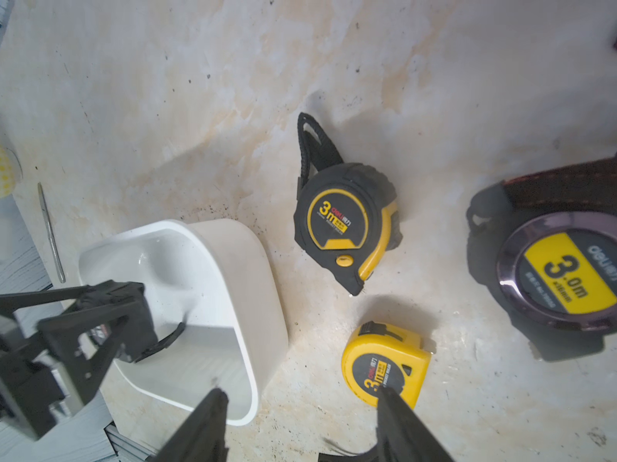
Q: Estimate how far from the lens point [63, 171] is. I need it in centimetres.
A: 38.7cm
Q: Estimate how far from the lens point [277, 135] is. I need it in centimetres.
A: 19.6cm
Q: Estimate how far from the lens point [188, 132] is. I need it in centimetres.
A: 24.0cm
Q: Estimate how far from the lens point [258, 21] is. I need it in centimetres.
A: 18.2cm
